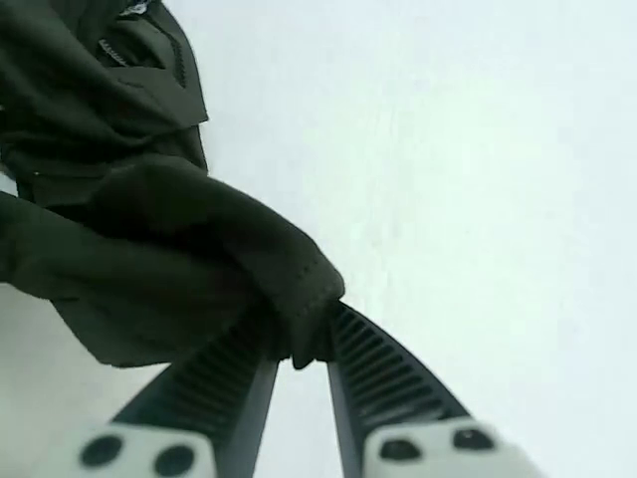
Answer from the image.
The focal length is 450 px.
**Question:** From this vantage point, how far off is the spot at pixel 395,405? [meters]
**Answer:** The spot at pixel 395,405 sits about 0.088 m away.

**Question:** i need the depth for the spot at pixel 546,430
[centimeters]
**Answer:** The spot at pixel 546,430 sits about 27.7 cm away.

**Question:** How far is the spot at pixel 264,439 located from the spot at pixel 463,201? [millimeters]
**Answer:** Around 181 mm.

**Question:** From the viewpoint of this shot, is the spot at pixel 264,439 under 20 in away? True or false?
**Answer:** true

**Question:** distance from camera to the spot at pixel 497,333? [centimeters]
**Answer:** Around 27.6 cm.

